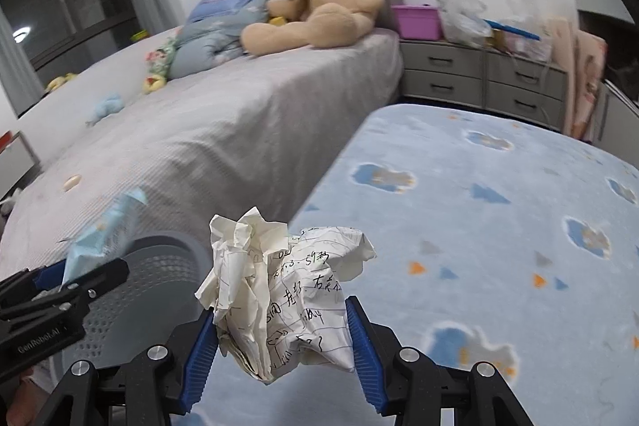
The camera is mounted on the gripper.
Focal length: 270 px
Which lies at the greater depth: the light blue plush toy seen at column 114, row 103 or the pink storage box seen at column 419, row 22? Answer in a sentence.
Of the light blue plush toy seen at column 114, row 103 and the pink storage box seen at column 419, row 22, the more remote from the camera is the light blue plush toy.

